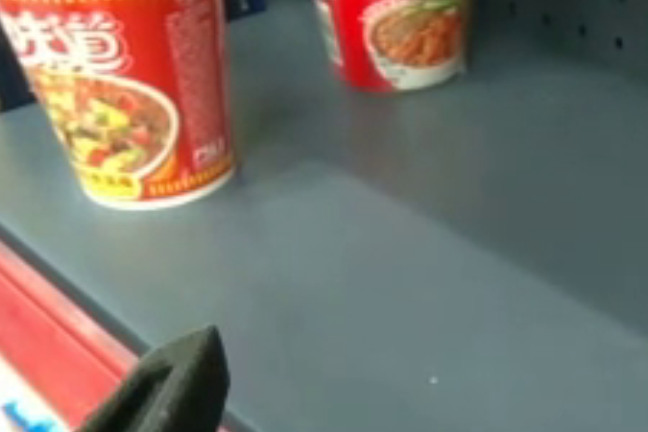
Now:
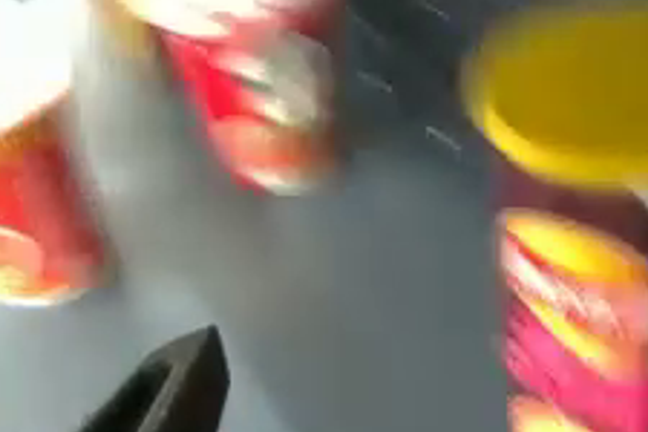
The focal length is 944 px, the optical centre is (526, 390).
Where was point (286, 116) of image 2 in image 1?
out of view
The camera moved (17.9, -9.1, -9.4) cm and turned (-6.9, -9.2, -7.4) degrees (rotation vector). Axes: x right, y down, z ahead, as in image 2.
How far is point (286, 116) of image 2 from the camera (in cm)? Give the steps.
Match in image 1: out of view, so can't triangulate
Estimated depth ≈ 49.9 cm
